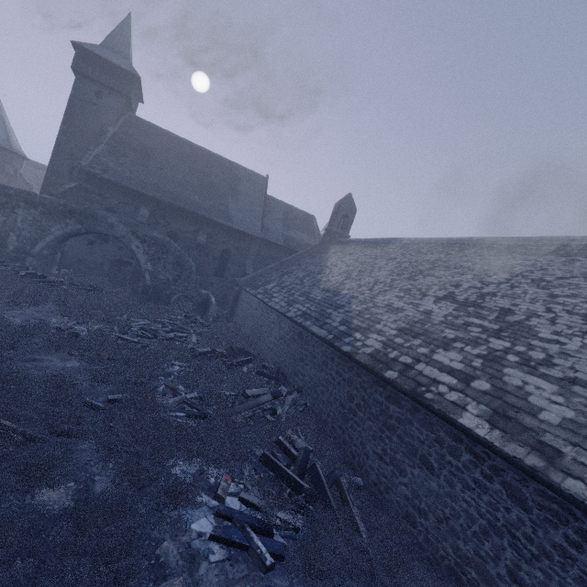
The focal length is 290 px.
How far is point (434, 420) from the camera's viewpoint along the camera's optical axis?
6.25m

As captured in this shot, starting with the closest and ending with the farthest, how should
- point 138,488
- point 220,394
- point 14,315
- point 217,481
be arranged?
point 138,488
point 217,481
point 220,394
point 14,315

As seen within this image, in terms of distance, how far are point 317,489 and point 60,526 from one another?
14.4ft

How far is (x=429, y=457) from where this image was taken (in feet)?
20.0

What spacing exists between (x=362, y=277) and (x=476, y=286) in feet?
17.4

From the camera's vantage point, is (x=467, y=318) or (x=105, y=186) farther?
(x=105, y=186)

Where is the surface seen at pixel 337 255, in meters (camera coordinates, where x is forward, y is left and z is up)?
(20.03, -2.97, 2.60)

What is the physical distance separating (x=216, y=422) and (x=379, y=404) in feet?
13.9

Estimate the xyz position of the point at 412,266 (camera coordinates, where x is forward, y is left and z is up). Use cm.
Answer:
(1360, -550, 125)

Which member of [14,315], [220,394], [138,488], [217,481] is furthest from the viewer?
[14,315]

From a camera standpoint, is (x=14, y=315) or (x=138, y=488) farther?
(x=14, y=315)

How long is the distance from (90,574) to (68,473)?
2002mm

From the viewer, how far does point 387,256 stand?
53.1 ft

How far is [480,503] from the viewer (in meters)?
5.10

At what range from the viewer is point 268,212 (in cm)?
2770

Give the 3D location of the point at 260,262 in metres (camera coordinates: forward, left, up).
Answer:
(26.16, 2.90, 2.74)

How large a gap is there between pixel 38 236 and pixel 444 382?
20907mm

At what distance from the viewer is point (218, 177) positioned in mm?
25781

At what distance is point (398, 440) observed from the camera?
6.87 meters

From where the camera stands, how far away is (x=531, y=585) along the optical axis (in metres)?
4.26

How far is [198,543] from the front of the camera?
4.57m

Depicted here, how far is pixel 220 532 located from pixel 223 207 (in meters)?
23.1

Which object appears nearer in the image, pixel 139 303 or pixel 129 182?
pixel 139 303
